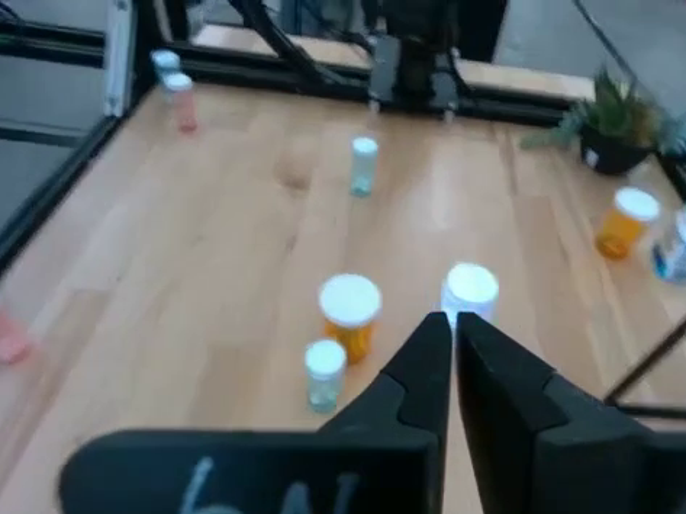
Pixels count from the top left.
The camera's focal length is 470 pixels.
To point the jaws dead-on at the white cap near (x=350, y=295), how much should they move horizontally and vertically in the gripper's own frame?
0.053 m left; 0.093 m down
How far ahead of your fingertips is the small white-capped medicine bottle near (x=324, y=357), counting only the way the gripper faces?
0.175 m
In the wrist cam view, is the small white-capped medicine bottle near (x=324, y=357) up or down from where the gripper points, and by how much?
0.117 m down
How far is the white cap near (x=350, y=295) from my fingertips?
0.247 m
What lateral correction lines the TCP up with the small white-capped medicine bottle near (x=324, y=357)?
0.066 m left
